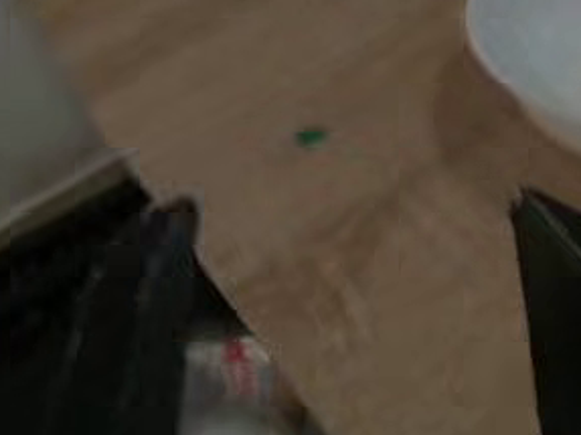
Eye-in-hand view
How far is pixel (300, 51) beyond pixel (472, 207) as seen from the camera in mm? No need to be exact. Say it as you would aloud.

ninety-three millimetres

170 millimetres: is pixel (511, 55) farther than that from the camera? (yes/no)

yes

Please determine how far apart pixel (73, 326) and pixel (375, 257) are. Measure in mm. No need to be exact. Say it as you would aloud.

two hundred thirty millimetres

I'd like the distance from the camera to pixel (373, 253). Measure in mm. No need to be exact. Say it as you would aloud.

three hundred seven millimetres

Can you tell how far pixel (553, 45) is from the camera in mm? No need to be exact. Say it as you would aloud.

three hundred thirty-five millimetres

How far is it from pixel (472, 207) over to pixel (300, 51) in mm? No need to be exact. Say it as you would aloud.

one hundred thirty-six millimetres

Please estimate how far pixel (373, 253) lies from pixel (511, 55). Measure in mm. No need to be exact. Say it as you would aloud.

ninety-four millimetres

